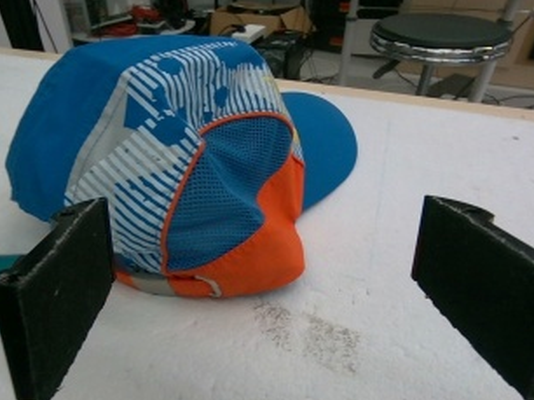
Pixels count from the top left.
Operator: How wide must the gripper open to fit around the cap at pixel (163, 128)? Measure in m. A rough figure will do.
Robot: 0.15 m
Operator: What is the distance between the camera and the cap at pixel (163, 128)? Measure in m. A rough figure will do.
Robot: 0.16 m
